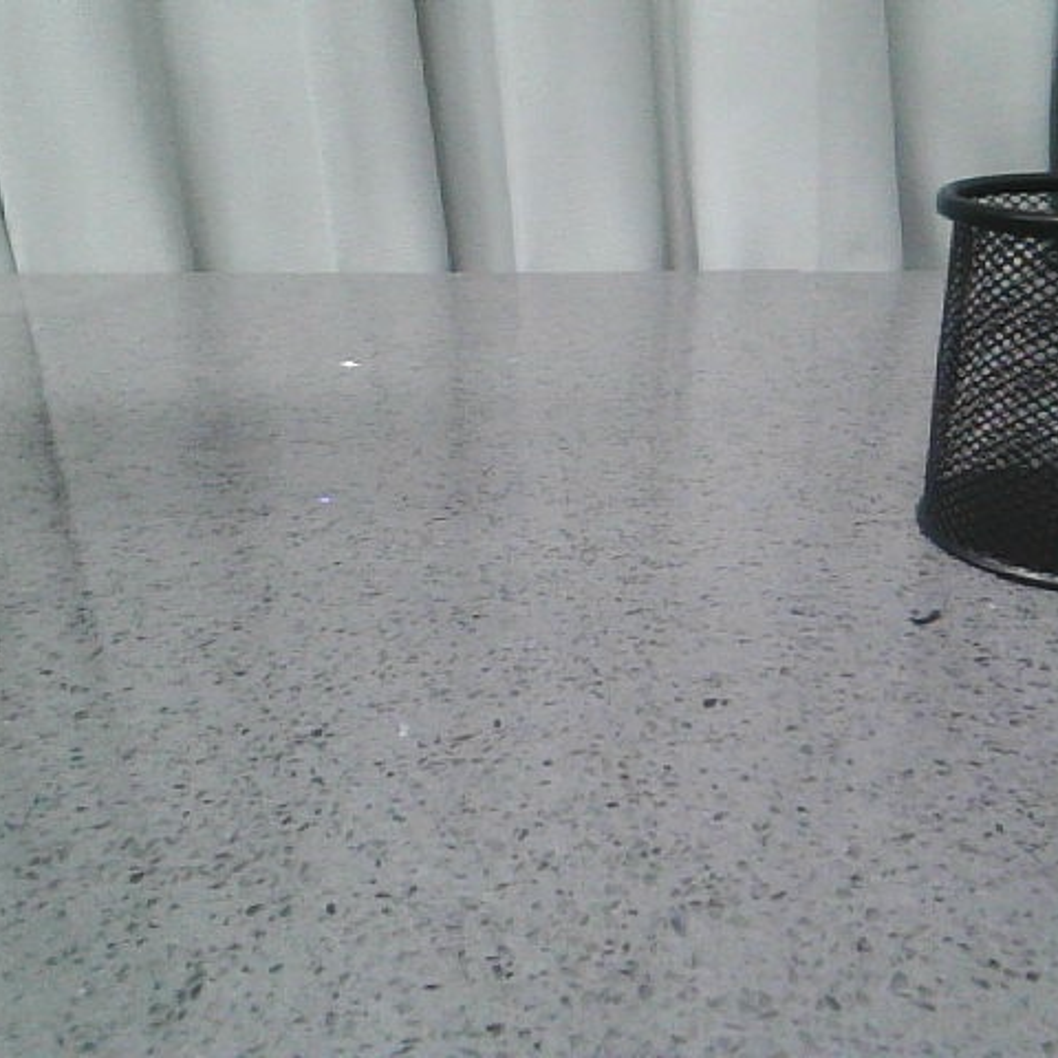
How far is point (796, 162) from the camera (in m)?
0.644
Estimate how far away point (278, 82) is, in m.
0.675
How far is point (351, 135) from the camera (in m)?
0.637
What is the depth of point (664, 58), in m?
0.683
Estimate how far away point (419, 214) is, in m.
0.661
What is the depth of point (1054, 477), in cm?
27.8
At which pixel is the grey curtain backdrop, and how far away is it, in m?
(89, 135), 0.637 m
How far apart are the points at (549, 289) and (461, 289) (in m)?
0.078
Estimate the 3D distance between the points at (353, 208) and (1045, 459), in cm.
50.4
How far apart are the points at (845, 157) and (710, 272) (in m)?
0.105
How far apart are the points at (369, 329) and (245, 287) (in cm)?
9.8
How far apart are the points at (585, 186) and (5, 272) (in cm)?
36.2
